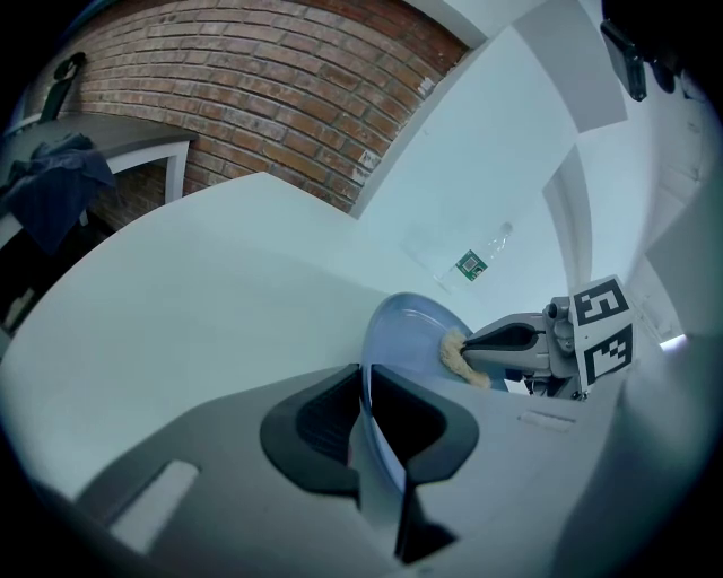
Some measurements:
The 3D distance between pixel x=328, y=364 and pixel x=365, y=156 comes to 59.0 cm.
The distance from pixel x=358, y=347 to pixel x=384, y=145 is 58.7 cm.
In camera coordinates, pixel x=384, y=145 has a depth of 44.8 cm.
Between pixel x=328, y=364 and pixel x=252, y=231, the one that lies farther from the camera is pixel x=252, y=231.
